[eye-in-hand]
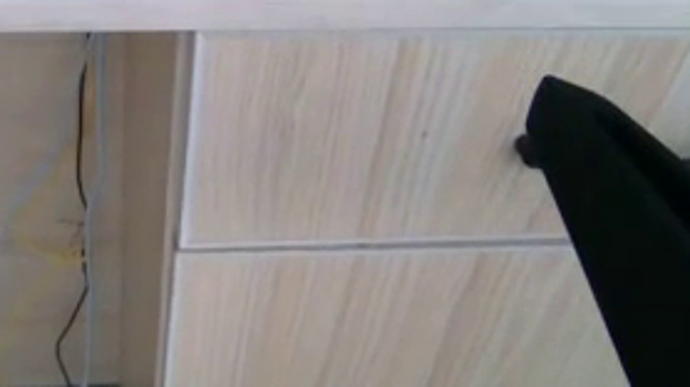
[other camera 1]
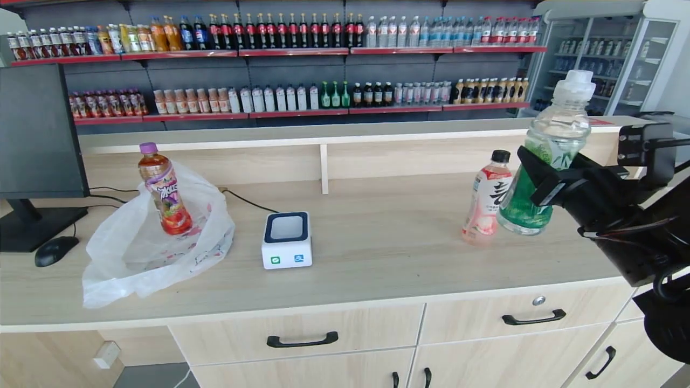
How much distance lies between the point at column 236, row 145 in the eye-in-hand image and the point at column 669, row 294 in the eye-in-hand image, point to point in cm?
28.2 cm.
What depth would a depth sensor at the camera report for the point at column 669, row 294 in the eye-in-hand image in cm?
10.9 cm.
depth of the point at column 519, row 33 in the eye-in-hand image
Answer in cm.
37.1 cm.
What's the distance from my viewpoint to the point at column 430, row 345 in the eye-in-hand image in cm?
51.6 cm.
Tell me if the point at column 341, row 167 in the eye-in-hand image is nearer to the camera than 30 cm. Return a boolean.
False
